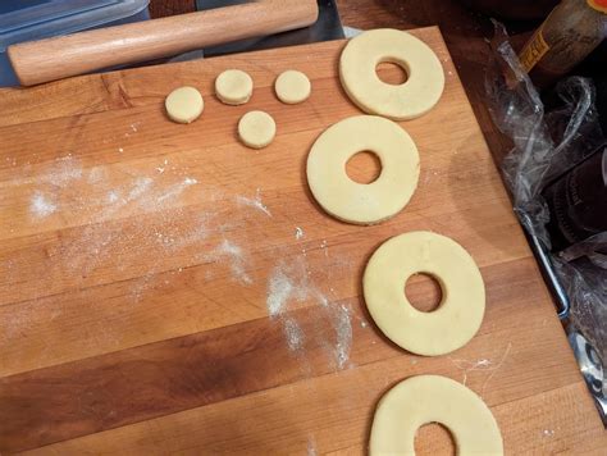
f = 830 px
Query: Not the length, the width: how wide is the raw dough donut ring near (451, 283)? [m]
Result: 0.087 meters
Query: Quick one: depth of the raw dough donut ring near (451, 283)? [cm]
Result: 56.1 centimeters
